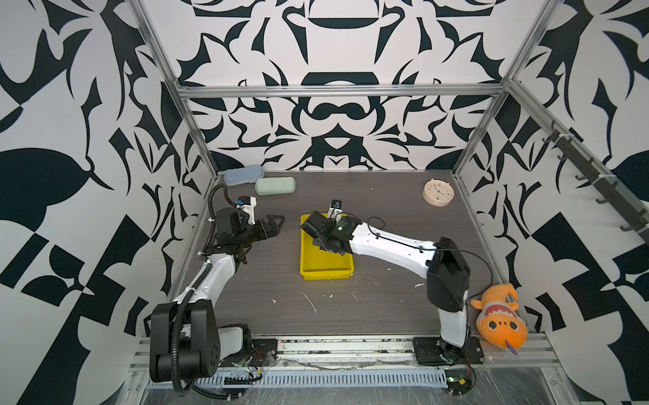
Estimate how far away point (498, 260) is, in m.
1.00
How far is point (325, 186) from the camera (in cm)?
114.6
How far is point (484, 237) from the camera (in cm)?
106.3
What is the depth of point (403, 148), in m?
1.20
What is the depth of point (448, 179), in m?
1.23
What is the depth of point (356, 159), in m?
1.23
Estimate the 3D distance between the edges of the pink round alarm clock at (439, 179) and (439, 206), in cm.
13.4
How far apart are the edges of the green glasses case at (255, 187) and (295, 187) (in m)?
0.18
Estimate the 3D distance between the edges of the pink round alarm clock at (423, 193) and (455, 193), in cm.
14.0
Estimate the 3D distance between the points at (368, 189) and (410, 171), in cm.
26.6
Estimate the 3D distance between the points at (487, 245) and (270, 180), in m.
0.95
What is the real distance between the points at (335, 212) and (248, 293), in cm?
42.2
